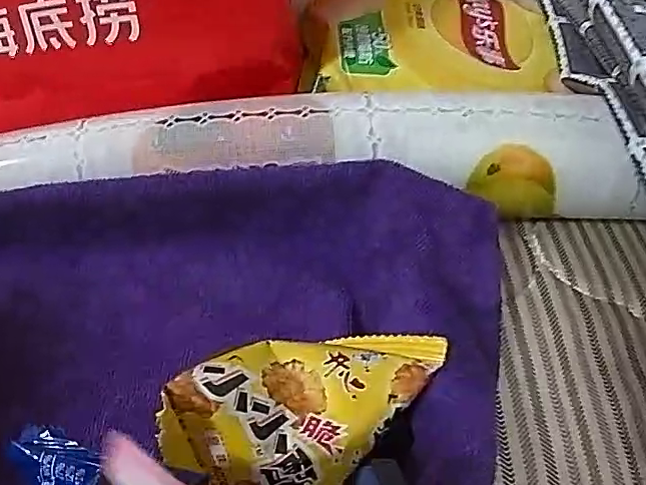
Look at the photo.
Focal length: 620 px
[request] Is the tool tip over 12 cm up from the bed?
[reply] Nope
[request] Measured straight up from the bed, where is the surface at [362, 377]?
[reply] 4.5 cm
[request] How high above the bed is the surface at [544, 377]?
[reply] 0.0 cm
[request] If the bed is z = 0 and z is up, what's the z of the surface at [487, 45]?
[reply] 4.8 cm
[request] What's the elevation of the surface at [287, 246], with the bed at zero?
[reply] 1.7 cm
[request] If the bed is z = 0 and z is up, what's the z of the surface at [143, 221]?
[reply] 2.4 cm
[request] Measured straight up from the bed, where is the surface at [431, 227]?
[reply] 3.2 cm
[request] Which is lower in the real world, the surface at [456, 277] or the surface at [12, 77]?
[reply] The surface at [456, 277]
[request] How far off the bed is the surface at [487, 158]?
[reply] 3.9 cm
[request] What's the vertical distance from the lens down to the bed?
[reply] 18.0 cm
